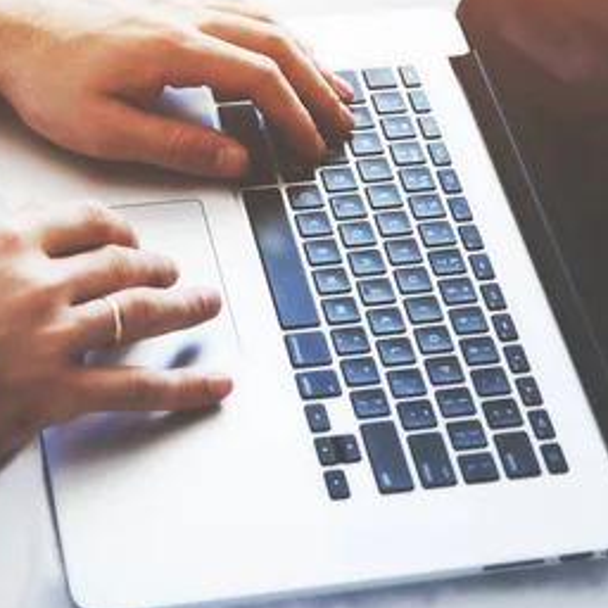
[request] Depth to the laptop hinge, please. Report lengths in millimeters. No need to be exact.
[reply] 1184
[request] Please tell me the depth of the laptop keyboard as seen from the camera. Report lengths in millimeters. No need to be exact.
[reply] 1164
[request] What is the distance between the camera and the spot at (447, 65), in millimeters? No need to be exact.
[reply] 1316
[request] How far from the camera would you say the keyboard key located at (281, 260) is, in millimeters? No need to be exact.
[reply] 1176
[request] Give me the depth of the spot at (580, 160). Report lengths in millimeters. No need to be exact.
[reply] 1193
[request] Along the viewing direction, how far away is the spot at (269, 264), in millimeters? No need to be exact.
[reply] 1171
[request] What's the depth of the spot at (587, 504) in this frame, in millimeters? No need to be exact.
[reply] 1072
